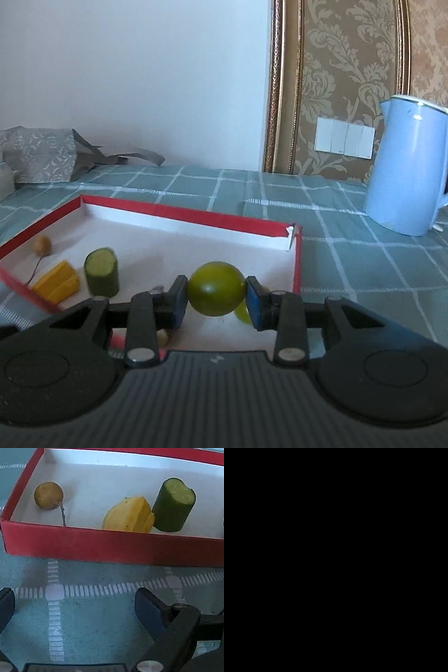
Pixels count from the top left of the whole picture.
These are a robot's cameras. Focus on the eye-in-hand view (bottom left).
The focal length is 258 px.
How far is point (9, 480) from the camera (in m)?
0.30
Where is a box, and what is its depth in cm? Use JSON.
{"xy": [147, 548], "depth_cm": 18.1}
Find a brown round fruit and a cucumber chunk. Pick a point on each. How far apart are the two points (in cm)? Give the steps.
Brown round fruit: at (48, 495), depth ≈ 23.5 cm
Cucumber chunk: at (174, 504), depth ≈ 20.7 cm
Offset in the image plane ≈ 11.0 cm
Depth offset = 23.5 - 20.7 = 2.8 cm
Straight-line distance = √(offset in the image plane² + depth offset²) = √(11.0² + 2.8²) = 11.4 cm
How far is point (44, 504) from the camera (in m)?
0.24
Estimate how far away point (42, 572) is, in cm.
18.7
